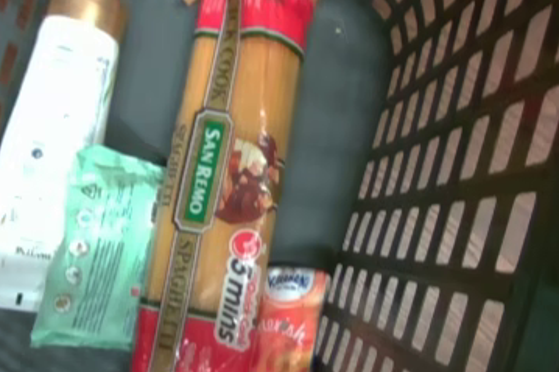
Input: Which side, right or left, should the arm veer to avoid clipping the pale green plastic packet at pixel column 87, row 313?
Output: right
Input: Putting the pale green plastic packet at pixel column 87, row 313 into the spot the pasta packet at pixel column 218, row 195 currently occupies means moving it which way in the image, right or left?
Output: right
Input: If you covered the half of the photo that doesn't show the part of the basket at pixel column 464, row 204, which half would stay visible, left or right?
Output: right
